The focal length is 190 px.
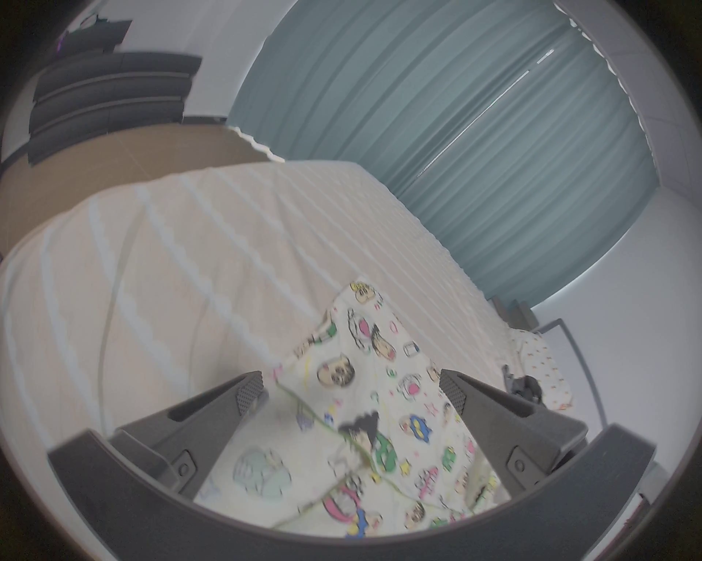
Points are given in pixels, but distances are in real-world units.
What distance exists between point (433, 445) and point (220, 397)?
0.310m

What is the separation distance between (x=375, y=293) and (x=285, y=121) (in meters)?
1.632

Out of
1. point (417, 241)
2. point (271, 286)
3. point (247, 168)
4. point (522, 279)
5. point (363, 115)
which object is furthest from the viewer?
point (522, 279)

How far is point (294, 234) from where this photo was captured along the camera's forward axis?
1.008 ft

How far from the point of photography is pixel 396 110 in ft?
3.139

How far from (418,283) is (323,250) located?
301 mm

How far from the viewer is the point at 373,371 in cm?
23.7

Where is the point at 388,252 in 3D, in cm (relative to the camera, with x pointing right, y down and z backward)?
(10.2, -7.4, -49.9)

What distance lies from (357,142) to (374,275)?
121.9 cm

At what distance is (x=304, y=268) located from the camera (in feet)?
0.902

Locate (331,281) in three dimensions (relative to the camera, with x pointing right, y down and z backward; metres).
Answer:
(-0.029, 0.001, -0.296)

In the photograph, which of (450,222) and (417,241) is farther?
(450,222)

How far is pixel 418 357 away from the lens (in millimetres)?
311

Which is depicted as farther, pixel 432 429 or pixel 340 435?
pixel 432 429

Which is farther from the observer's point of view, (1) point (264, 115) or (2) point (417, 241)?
(1) point (264, 115)

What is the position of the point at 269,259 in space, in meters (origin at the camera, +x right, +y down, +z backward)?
(-0.109, -0.028, -0.244)

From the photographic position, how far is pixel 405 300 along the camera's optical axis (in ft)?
1.343

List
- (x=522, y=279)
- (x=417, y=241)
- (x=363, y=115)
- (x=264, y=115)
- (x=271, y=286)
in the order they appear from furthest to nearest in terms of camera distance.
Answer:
(x=522, y=279) > (x=264, y=115) > (x=363, y=115) > (x=417, y=241) > (x=271, y=286)

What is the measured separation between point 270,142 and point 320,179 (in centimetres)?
130.6

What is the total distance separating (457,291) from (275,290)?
29.51 inches

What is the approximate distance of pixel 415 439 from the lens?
20.4 cm

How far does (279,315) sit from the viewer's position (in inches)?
8.23

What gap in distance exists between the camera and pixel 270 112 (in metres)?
1.152
